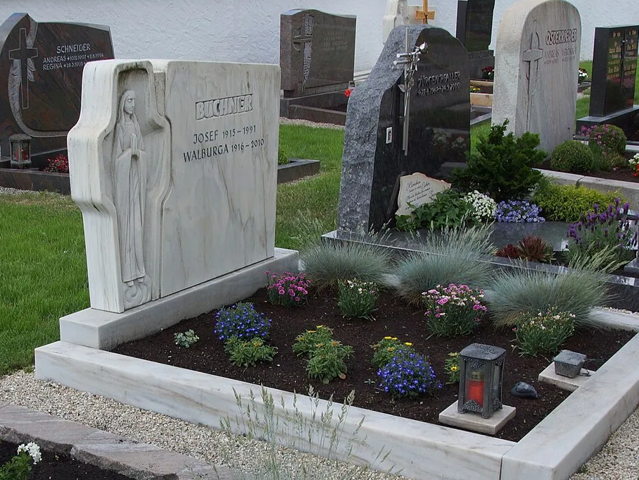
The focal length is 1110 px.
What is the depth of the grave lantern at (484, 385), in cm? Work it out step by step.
Endpoints: (485, 344), (480, 416)
Physical size ≈ 37.0 cm
Size in the image = √((485 − 480)² + (416 − 344)²) = 72 px
Distance from the camera = focal length × physical size ÷ size in the image = 1110 × 37.0 ÷ 72 = 570.4 cm
